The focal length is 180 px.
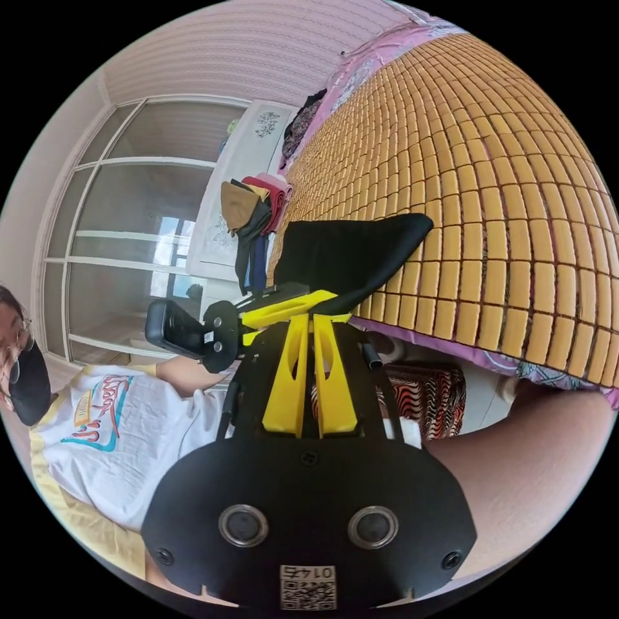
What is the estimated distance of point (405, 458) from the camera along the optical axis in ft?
0.134

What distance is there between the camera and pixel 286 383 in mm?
73

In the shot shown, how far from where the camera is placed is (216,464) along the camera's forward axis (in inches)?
1.57

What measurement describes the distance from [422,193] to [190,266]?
152.0 centimetres

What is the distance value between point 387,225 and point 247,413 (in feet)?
0.803

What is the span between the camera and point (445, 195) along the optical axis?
5.30 inches

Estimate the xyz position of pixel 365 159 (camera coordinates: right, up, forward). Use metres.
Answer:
(0.116, 0.305, 0.267)

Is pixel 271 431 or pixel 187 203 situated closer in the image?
pixel 271 431

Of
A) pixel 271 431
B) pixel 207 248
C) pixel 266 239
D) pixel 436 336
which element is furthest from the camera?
pixel 207 248

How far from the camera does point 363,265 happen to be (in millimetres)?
239

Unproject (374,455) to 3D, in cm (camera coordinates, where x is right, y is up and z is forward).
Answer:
(2.0, -4.2, 4.3)

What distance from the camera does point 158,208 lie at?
109.5cm

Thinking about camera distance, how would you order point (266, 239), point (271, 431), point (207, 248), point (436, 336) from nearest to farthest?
point (271, 431)
point (436, 336)
point (266, 239)
point (207, 248)

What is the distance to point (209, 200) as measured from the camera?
1.160 meters

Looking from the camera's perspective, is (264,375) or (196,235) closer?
(264,375)

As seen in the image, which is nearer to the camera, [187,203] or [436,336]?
[436,336]

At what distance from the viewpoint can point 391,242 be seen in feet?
0.640

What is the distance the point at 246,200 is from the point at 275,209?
154 mm

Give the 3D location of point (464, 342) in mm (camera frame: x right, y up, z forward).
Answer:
(135, -23, 119)

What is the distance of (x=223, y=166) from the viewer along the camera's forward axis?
1.125 meters

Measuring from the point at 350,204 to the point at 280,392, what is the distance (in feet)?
1.123

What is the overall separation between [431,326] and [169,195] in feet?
6.389

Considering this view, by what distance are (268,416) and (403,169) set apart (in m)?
0.312
